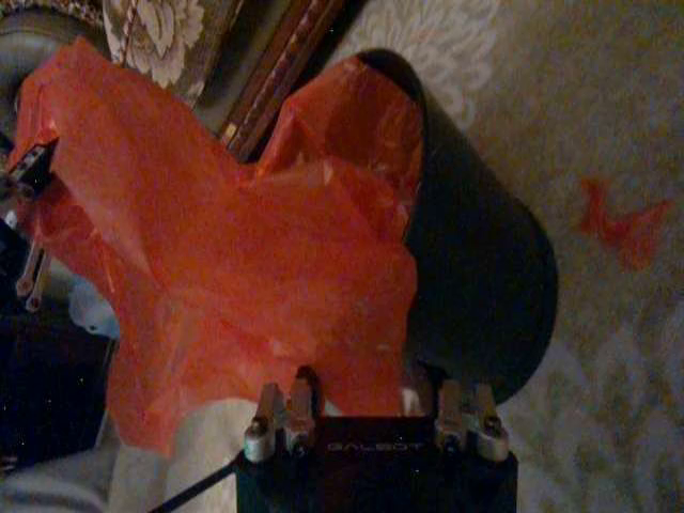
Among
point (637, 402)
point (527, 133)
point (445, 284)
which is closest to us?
point (445, 284)

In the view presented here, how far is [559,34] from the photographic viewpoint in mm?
459

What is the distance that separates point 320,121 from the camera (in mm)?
371

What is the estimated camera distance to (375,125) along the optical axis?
361 mm

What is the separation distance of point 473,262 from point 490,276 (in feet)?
0.09

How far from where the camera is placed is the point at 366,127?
1.197 feet

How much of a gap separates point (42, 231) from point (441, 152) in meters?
0.30

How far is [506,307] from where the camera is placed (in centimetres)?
32.5

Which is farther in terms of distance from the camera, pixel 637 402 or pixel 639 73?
pixel 639 73

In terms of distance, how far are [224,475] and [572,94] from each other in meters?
0.82

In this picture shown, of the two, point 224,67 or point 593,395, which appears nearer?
point 593,395

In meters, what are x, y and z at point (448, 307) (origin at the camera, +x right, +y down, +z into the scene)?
(0.082, 0.027, 0.279)

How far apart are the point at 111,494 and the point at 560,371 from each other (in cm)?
159.6

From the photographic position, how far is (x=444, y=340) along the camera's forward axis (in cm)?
30.0

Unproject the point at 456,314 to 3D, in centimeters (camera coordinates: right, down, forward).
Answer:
(9.2, 3.3, 28.8)

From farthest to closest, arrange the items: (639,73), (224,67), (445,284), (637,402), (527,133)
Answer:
(224,67)
(527,133)
(639,73)
(637,402)
(445,284)

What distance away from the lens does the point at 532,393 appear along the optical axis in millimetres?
379

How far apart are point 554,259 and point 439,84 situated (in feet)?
1.03

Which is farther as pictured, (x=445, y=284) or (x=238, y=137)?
(x=238, y=137)

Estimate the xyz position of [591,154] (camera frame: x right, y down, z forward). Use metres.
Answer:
(0.282, -0.093, 0.396)

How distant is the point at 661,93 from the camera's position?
361 mm

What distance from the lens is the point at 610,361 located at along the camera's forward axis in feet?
1.11

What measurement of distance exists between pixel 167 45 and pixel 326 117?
47.1cm
